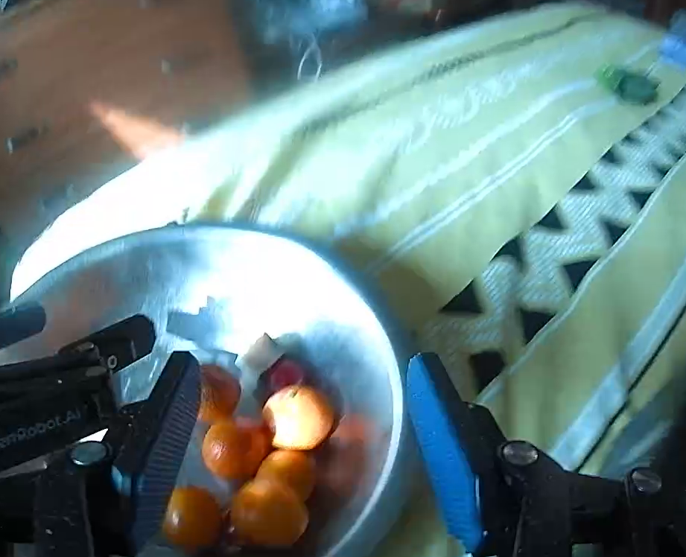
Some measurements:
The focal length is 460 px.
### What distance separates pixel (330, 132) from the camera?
55.9 centimeters.

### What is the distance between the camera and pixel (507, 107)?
56.5 centimeters.

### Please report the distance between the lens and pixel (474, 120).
54.8 centimeters.

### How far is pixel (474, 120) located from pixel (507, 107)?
6.5 centimeters.

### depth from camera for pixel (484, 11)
153.2 centimeters.

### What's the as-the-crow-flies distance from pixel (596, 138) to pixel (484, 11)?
137.7 centimeters.

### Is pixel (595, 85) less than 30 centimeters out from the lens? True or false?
False.

